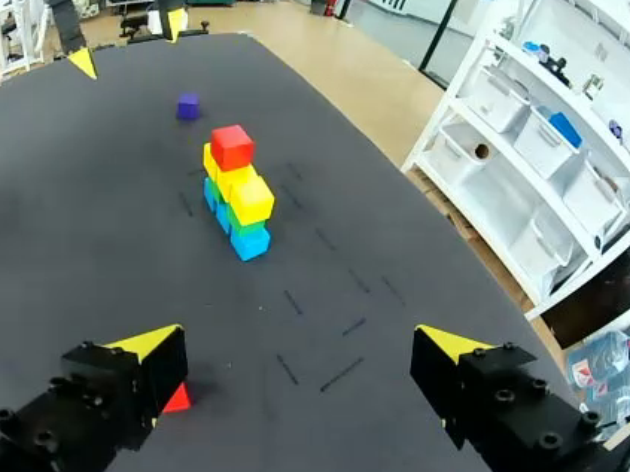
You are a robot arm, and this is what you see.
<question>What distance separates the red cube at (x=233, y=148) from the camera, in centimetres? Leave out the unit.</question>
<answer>26.9</answer>
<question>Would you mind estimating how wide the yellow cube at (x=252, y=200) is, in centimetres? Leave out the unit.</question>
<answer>3.9</answer>
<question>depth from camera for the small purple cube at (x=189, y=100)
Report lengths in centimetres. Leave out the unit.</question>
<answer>44.3</answer>
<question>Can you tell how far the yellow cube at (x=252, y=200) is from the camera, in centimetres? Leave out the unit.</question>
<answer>27.7</answer>
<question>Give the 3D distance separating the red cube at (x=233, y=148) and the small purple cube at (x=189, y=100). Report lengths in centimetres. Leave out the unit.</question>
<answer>24.3</answer>
